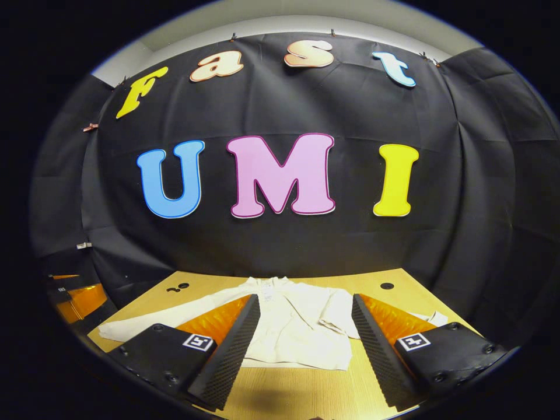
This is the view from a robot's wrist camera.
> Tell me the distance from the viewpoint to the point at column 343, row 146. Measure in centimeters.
Looks like 59cm.
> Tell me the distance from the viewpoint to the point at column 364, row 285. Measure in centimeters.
Looks like 62cm.
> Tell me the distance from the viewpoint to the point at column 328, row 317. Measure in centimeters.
Looks like 42cm.
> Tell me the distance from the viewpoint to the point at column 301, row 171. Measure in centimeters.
Looks like 60cm.
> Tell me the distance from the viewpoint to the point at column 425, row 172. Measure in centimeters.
Looks like 58cm.
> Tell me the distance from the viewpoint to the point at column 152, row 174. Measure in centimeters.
Looks like 59cm.
